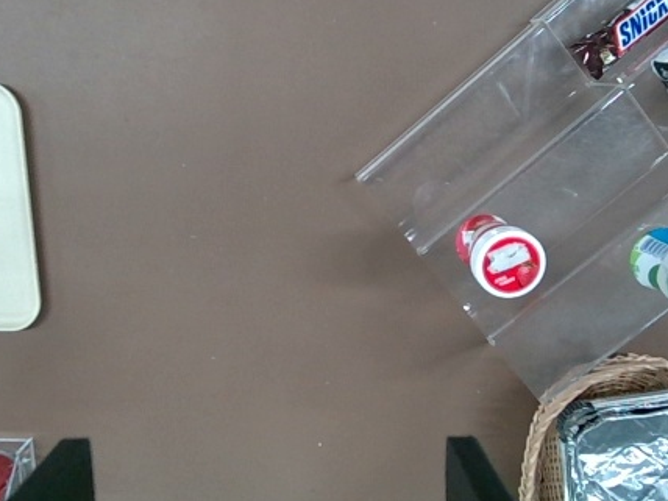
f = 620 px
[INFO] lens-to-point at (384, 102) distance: 60 cm
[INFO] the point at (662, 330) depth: 66 cm
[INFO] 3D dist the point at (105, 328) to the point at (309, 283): 22 cm
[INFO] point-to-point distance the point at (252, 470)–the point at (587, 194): 46 cm
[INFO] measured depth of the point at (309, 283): 64 cm
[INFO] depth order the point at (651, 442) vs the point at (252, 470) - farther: The point at (252, 470)
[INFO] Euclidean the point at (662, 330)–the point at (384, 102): 38 cm
